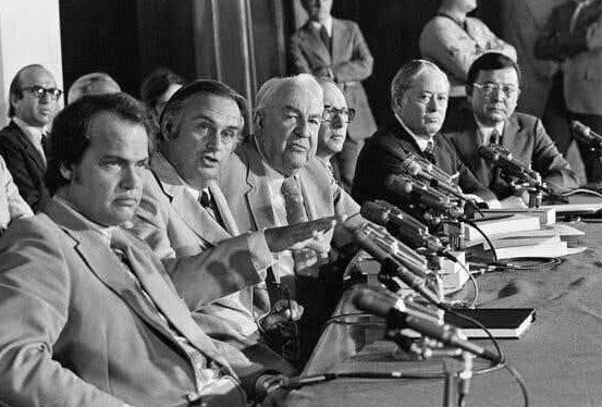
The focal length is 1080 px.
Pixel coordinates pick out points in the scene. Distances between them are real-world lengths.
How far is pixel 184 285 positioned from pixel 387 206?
487 mm

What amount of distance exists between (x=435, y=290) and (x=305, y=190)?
134cm

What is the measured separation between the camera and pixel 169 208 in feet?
8.65

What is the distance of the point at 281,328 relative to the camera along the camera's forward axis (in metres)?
2.89

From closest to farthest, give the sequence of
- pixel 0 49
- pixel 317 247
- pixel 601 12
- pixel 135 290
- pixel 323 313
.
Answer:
1. pixel 135 290
2. pixel 317 247
3. pixel 323 313
4. pixel 0 49
5. pixel 601 12

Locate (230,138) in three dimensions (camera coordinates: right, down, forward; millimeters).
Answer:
(-187, -171, 2853)

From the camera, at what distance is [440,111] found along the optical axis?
14.2 ft

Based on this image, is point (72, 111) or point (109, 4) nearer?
point (72, 111)

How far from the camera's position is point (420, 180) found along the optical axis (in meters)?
2.99

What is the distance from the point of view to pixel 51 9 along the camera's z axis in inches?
261

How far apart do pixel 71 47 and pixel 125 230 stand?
232 inches

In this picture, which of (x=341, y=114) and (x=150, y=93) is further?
(x=150, y=93)

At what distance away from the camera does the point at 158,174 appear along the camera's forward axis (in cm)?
274

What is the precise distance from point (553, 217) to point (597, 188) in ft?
4.45

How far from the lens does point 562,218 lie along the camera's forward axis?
13.2 feet

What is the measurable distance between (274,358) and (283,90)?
3.59ft

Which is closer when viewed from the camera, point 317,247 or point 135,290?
point 135,290

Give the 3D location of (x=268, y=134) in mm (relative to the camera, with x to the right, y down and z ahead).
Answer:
(-104, -219, 3425)

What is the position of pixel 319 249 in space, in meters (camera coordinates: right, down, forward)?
(0.04, 0.11, 2.60)

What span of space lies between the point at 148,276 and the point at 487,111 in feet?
10.3

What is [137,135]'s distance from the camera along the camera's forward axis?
6.91 ft

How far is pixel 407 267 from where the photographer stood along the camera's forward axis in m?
1.86

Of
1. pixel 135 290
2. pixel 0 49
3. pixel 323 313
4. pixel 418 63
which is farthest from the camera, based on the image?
pixel 0 49
